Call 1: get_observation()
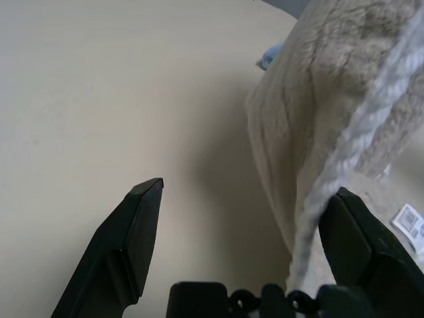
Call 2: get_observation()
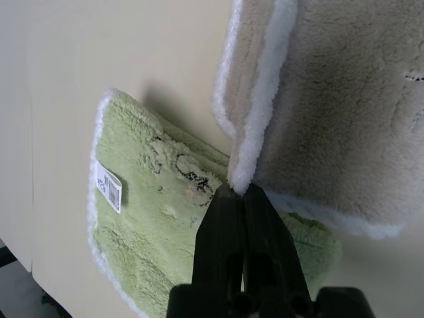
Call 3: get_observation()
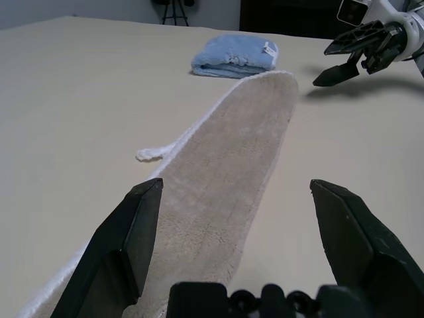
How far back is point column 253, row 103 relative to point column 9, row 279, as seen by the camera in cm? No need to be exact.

22 cm

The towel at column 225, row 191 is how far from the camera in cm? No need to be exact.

26 cm

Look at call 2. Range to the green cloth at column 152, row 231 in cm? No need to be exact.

17 cm

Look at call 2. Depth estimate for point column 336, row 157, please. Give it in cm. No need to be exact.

12 cm

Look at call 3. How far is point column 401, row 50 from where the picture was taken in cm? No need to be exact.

39 cm

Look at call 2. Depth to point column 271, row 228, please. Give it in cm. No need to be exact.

8 cm

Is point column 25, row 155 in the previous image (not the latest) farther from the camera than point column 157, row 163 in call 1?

yes

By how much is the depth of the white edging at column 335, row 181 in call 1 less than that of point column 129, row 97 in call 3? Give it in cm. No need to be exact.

36 cm

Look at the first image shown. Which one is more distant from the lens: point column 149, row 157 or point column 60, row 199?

point column 149, row 157

